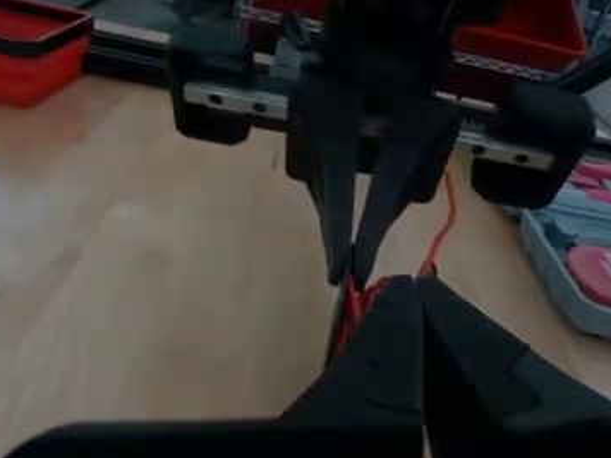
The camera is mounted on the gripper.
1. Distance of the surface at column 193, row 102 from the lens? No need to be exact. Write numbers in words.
Twenty-five centimetres.
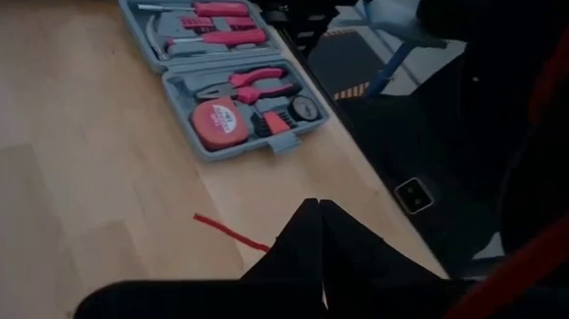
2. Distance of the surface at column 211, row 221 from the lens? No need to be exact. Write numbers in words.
Thirty-three centimetres.
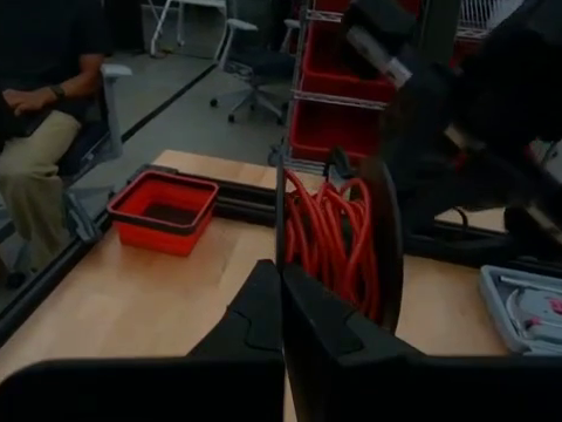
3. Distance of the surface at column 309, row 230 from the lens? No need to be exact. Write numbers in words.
Twelve centimetres.
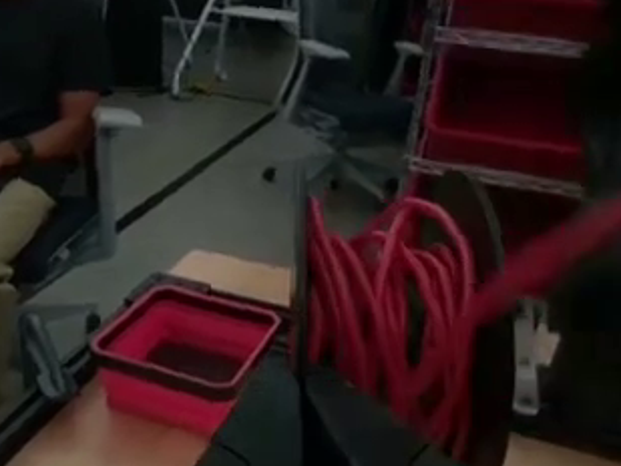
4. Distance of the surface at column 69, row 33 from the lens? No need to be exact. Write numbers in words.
One hundred fifty-one centimetres.
